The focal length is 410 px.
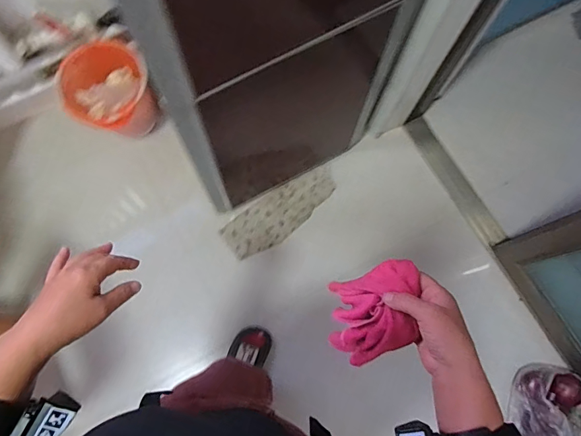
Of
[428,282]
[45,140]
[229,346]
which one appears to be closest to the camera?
[428,282]

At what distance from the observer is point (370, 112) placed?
1276 mm

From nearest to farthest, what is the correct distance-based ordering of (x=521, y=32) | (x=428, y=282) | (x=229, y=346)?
(x=428, y=282), (x=229, y=346), (x=521, y=32)

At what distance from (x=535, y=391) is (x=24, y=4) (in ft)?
5.68

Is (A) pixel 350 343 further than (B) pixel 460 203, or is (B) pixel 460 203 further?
(B) pixel 460 203

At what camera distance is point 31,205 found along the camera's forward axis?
1303 millimetres

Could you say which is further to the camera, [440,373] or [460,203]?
[460,203]

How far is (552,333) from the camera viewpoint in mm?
1278

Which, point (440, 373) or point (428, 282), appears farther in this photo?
point (428, 282)

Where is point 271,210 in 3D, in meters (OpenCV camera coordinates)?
(-0.063, -0.025, 1.366)

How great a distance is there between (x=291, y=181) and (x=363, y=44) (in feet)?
1.56

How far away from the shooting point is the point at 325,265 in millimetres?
1346

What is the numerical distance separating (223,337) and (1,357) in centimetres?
87.7

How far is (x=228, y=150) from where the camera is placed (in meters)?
1.38

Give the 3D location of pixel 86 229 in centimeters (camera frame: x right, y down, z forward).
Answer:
(-66.9, 3.8, 134.5)

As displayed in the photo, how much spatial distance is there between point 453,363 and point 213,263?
0.97m

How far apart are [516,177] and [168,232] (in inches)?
47.38

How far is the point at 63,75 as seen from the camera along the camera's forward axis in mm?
1208

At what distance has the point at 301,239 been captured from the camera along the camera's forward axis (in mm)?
1347

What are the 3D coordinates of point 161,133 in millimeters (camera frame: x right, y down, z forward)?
(-427, -278, 1360)

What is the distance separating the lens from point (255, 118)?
4.455 feet

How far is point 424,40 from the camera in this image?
1015 mm

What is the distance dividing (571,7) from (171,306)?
182.7 cm
